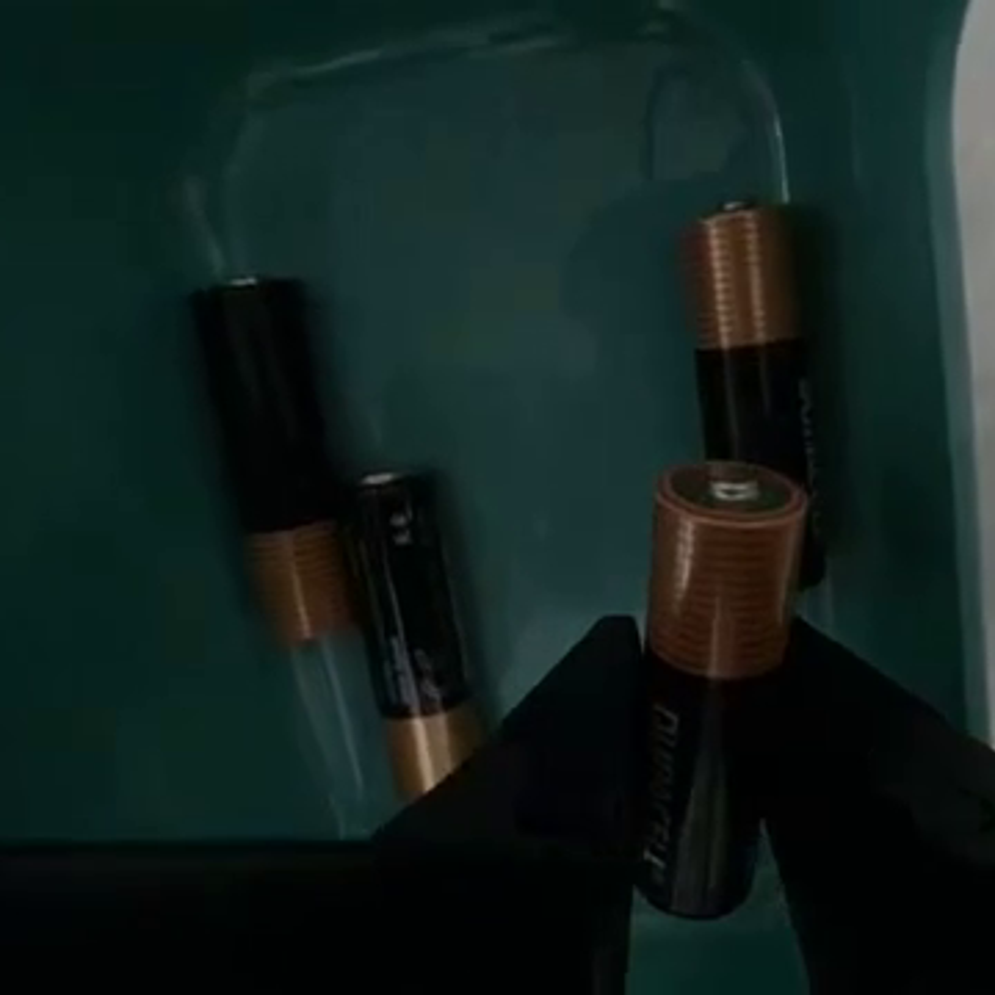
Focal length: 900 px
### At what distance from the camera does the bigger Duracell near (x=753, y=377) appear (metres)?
0.109

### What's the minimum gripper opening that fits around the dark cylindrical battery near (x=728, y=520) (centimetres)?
1.1

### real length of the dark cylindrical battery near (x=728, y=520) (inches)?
1.8

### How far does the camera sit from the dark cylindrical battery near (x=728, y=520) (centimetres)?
7.9

